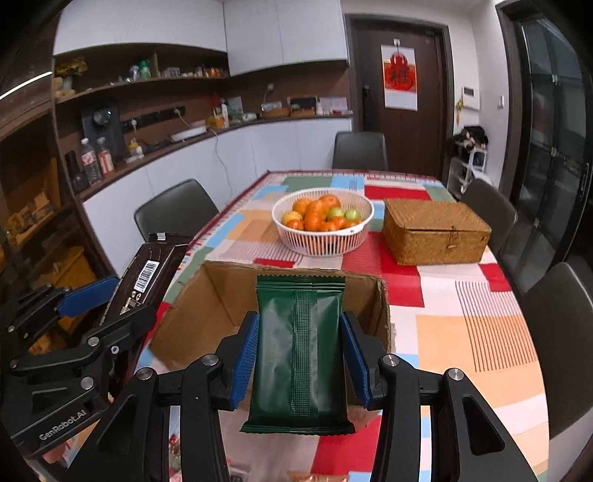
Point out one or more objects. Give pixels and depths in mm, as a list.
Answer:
- patchwork tablecloth [481,326]: 311 mm
- dark green snack pack [300,352]: 104 mm
- woven lidded box [433,233]: 416 mm
- open cardboard box [219,307]: 331 mm
- brown pack [148,274]: 131 mm

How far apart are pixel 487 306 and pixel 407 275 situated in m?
0.20

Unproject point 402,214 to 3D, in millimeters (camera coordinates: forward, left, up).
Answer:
(472, -230, 93)

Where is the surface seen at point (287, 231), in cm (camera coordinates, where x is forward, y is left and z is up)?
(50.6, 2.8, 5.2)

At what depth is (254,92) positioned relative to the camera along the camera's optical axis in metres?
1.80

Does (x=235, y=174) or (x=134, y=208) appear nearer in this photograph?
(x=134, y=208)

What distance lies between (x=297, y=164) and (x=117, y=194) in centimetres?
148.7

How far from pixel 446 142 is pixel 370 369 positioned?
7.790 feet

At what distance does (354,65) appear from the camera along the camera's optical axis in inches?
57.66

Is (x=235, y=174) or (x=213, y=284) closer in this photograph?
(x=213, y=284)

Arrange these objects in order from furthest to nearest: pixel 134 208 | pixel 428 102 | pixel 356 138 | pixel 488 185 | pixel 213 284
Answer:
1. pixel 428 102
2. pixel 356 138
3. pixel 134 208
4. pixel 488 185
5. pixel 213 284

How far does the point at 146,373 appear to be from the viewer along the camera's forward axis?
2.46 inches

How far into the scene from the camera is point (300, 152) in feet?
6.00

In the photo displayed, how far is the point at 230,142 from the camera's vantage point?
1.55 meters

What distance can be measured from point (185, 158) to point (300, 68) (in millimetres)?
1378

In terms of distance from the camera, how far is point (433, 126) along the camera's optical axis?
5.688 ft

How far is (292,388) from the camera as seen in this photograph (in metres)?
0.09

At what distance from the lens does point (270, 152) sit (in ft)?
6.19
